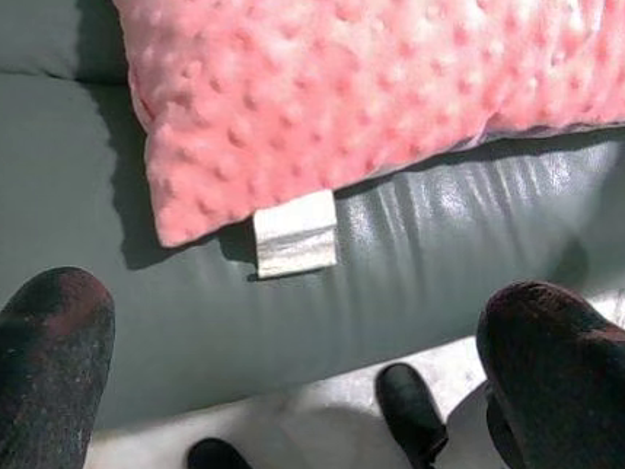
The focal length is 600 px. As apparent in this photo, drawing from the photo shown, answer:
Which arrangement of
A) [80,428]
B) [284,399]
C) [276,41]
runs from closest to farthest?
[80,428]
[276,41]
[284,399]

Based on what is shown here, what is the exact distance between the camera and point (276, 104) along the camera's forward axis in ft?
0.948

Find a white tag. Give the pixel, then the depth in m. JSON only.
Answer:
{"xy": [295, 232], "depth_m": 0.313}

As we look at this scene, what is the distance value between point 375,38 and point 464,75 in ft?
0.152

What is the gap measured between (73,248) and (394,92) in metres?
0.191

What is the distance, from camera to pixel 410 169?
358 millimetres

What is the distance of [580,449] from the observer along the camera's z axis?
76 millimetres

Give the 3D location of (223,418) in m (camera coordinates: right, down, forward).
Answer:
(-0.109, 0.227, 0.713)

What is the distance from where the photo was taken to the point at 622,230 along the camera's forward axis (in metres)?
0.398

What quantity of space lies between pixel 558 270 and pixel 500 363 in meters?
0.324

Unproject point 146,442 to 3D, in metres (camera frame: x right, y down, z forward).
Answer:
(-0.200, 0.251, 0.692)

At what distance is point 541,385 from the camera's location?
3.35 inches

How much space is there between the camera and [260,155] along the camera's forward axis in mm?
291

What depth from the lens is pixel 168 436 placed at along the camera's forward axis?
0.697 m

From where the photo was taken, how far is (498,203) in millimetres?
367

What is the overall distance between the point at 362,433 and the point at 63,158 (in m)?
0.532

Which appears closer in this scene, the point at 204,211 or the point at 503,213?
the point at 204,211

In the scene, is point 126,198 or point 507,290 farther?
point 126,198
